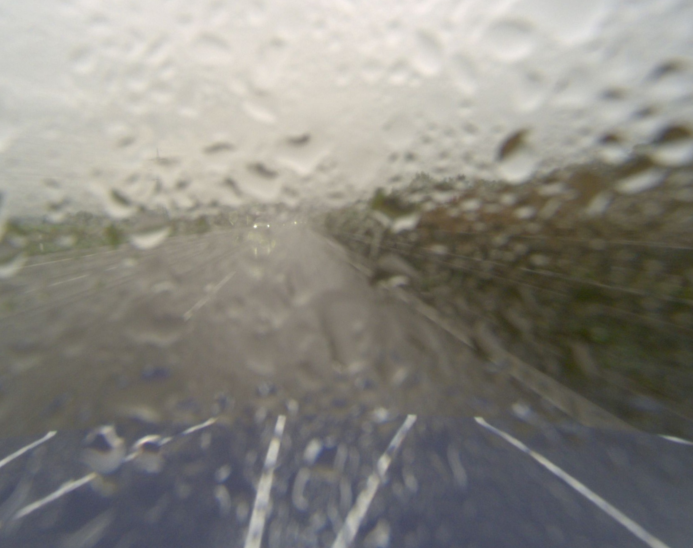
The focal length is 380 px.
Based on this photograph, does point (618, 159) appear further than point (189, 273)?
Yes

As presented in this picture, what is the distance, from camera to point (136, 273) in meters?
11.6

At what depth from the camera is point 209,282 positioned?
9989 mm

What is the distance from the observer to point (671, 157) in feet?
107

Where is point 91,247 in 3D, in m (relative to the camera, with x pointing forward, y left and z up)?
(23.91, 17.70, 1.69)

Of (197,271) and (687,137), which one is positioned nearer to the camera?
(197,271)

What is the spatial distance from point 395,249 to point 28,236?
82.3 feet

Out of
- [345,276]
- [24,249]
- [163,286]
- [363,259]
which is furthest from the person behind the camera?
[24,249]

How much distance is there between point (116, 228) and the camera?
36.0m

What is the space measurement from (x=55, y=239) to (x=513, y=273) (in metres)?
29.3

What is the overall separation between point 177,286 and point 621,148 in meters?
42.0

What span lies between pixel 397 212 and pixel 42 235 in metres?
25.3

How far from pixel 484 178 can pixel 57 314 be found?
6581cm

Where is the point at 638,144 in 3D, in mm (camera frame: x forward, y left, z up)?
(36845, -24657, 11444)

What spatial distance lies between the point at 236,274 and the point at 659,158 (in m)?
38.5

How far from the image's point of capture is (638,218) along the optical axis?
4.98 meters

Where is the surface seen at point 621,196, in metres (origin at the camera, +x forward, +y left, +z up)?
(5.16, -3.21, 0.98)

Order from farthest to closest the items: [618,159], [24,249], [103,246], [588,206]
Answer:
[618,159] > [103,246] > [24,249] > [588,206]

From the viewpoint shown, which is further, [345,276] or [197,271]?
[197,271]

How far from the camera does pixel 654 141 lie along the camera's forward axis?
34852mm

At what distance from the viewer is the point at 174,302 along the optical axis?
760cm

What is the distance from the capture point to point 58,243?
2406cm

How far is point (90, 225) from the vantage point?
32603 mm
